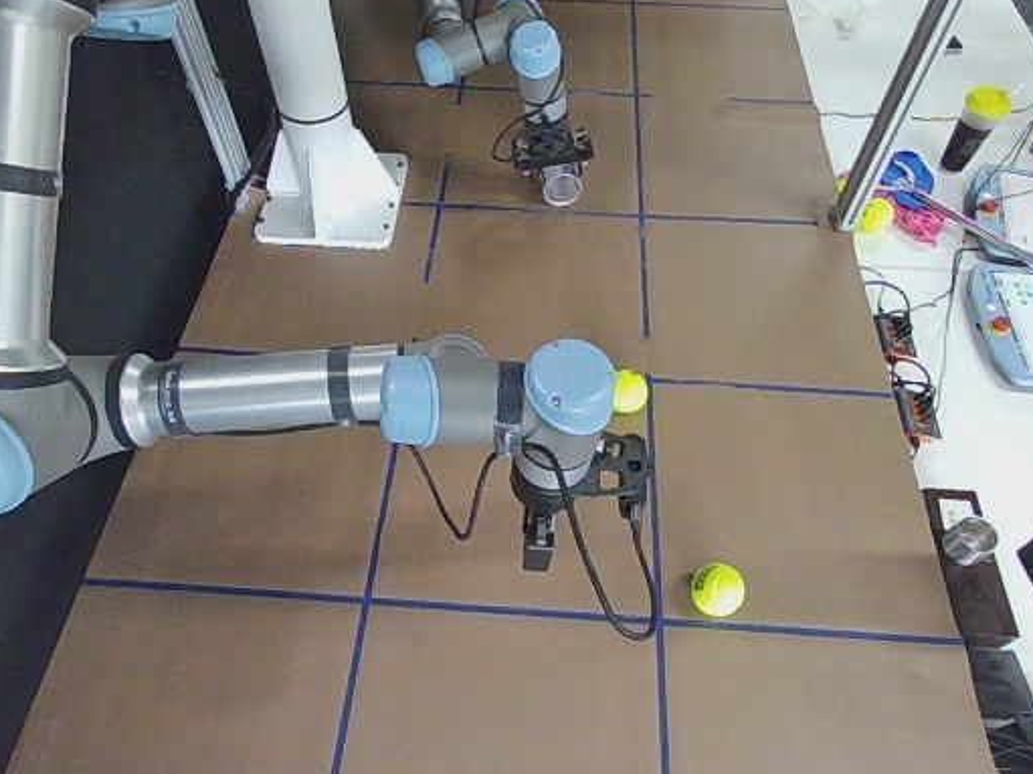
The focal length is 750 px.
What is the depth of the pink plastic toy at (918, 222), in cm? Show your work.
True span ≈ 10.4 cm
Edge pixels: (896, 210), (941, 233)
Span in pixels = sqrt((941 - 896)^2 + (233 - 210)^2) = 51 px
Distance from the camera = focal length * true span / span in pixels = 750 * 10.4 / 51 = 152.9 cm
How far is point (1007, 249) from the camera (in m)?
1.507
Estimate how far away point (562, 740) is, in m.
0.922
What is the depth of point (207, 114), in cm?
132.0
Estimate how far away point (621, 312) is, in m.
1.316
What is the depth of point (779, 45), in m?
1.811
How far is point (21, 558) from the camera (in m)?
1.045
